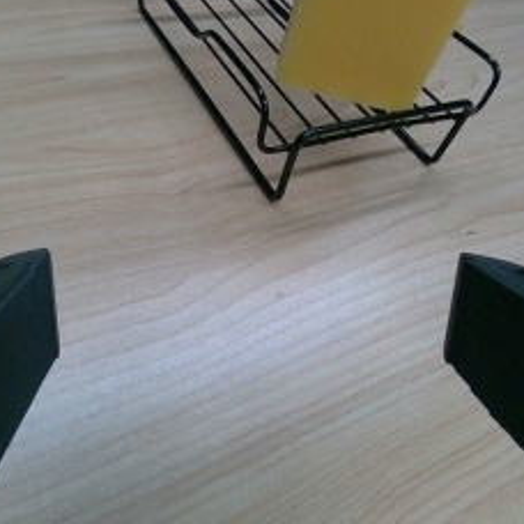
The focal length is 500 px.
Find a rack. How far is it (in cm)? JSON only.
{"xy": [228, 5], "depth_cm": 36.8}
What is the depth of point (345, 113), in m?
0.310
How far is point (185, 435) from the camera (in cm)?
17.3
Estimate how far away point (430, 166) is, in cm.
28.6
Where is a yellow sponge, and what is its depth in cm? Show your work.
Location: (373, 19)
Endpoints: (294, 8), (444, 43)
Size in pixels = √((444 − 294)² + (43 − 8)²) = 154 px
True size ≈ 6.9 cm
Distance = focal length × true size / size in pixels = 500 × 6.9 / 154 = 22.4 cm
